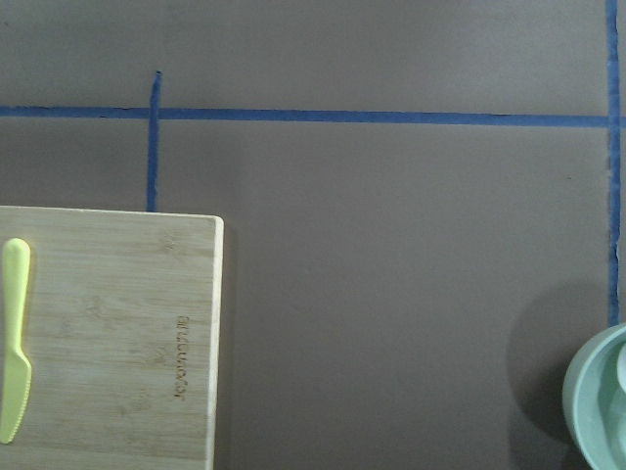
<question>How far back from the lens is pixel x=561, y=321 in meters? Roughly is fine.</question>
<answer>0.38</answer>
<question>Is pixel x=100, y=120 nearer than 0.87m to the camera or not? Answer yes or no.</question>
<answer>Yes</answer>
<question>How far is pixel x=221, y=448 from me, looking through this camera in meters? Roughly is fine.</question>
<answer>0.39</answer>
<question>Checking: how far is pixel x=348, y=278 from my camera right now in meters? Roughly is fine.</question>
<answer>0.39</answer>
